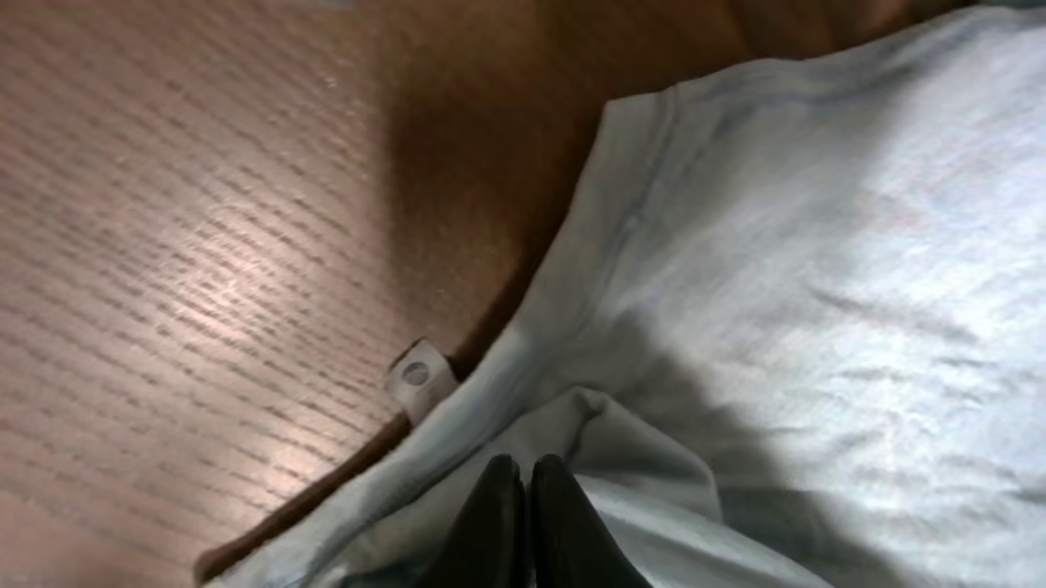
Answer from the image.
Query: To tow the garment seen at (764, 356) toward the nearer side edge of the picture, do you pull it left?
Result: No
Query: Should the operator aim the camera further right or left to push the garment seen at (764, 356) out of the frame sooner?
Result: Left
